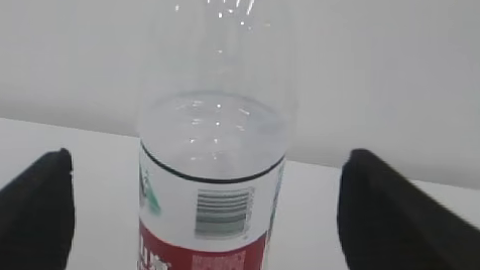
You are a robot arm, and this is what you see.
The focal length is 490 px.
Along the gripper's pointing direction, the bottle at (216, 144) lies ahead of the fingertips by 5.3 centimetres.
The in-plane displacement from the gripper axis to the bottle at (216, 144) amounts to 0.6 centimetres to the right and 2.8 centimetres down.
